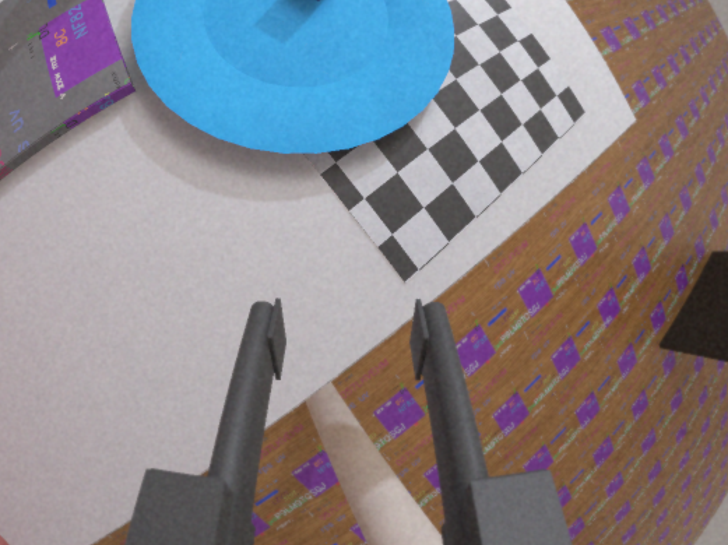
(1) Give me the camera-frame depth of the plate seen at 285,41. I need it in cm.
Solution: 23.3cm
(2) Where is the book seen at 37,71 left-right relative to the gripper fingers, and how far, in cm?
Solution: left 21.8cm
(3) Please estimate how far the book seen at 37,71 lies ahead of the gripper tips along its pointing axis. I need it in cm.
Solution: 13.2cm
